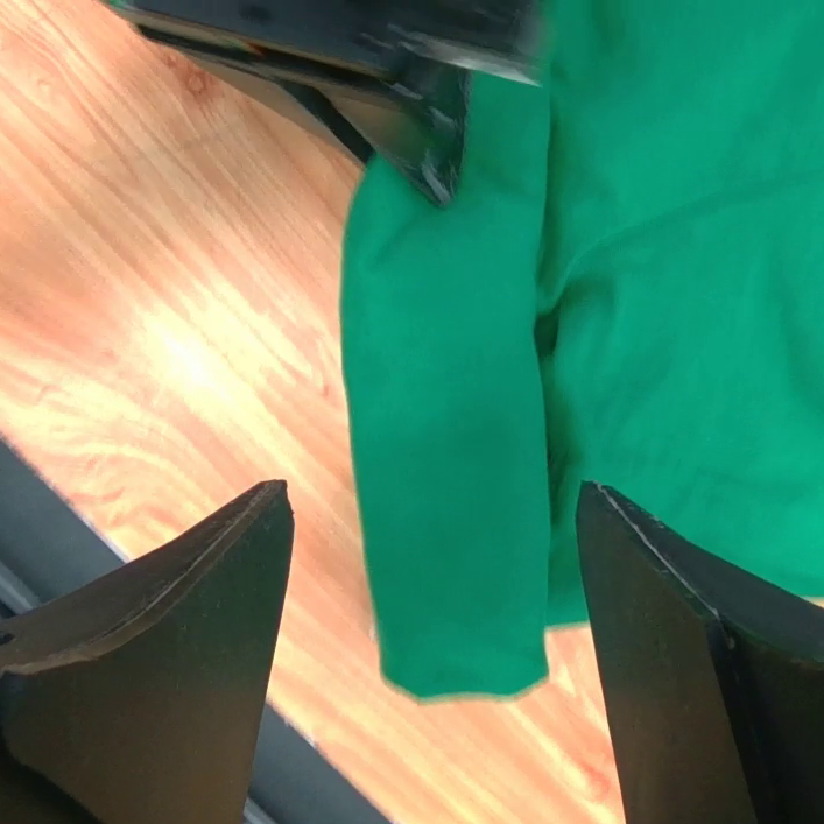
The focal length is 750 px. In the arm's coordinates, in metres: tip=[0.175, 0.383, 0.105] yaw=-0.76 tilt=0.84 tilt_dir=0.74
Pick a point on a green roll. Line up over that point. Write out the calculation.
Green roll: at (452, 507)
Going straight down, the gripper lands at: (413, 459)
Gap right in the image: about 0.012 m
Gap up in the image: about -0.015 m
Image right, in the arm's axes = (cos(yaw), sin(yaw)) = (cos(-0.76), sin(-0.76)) = (0.725, -0.689)
Image up, in the arm's axes = (-sin(yaw), cos(yaw)) = (0.689, 0.725)
Move = gap right * image right + gap up * image up = 0.012 * (0.725, -0.689) + (-0.015) * (0.689, 0.725) = (-0.002, -0.019) m
Goal = tip + move = (0.175, 0.383) + (-0.002, -0.019) = (0.173, 0.364) m
Distance to move = sqrt((-0.002)^2 + (-0.019)^2) = 0.019 m
Already lined up (within 0.02 m)? 0.019 < 0.02, so yes
